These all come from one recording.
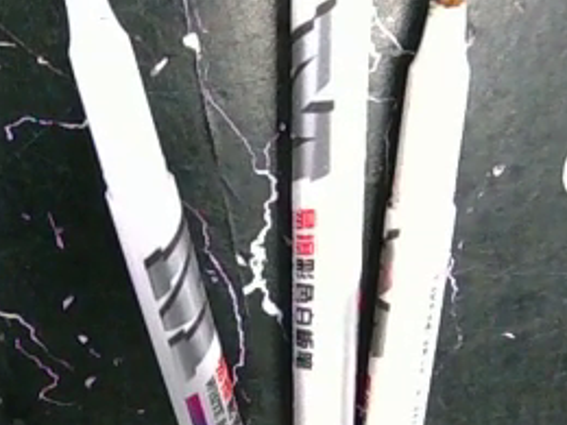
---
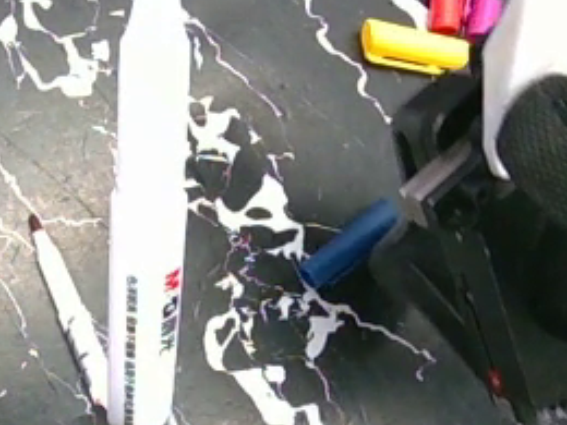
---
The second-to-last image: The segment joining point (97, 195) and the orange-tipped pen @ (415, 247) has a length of 4.8 centimeters.
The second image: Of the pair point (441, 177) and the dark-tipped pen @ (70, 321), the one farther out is the dark-tipped pen @ (70, 321).
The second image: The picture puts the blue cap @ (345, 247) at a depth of 31.8 centimeters.
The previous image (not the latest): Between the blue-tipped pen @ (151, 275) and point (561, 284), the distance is 7.3 centimeters.
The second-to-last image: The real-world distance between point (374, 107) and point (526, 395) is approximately 6.9 centimeters.
